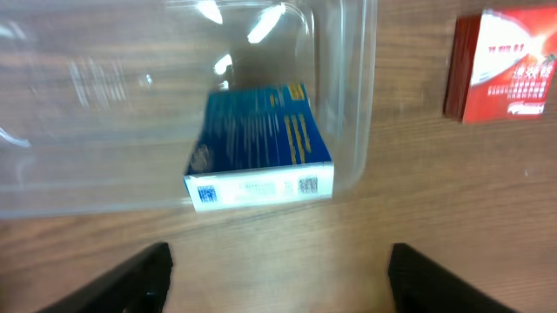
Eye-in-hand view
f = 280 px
**Question:** Tell me how far into the scene the spot at pixel (x=177, y=247) sits, measured from the camera. Measure in inches.
**Answer:** Close to 12.3 inches.

**Question:** Find the depth of the spot at pixel (x=46, y=116). Measure in inches.
**Answer:** That's 9.8 inches.

**Question:** Which object, the spot at pixel (x=48, y=252) or the spot at pixel (x=81, y=34), has more distance to the camera?
**Answer:** The spot at pixel (x=48, y=252) sits farther back.

**Question:** Pick the farther one: the spot at pixel (x=413, y=149) or the spot at pixel (x=486, y=54).
**Answer:** The spot at pixel (x=413, y=149) is deeper.

**Question:** Estimate depth: the spot at pixel (x=337, y=176). Measure in inches.
**Answer:** Close to 11.4 inches.

**Question:** Estimate, in the real 3D scene, the distance from the spot at pixel (x=413, y=149) to the spot at pixel (x=337, y=176). Measure in inches.
**Answer:** Roughly 3.2 inches.

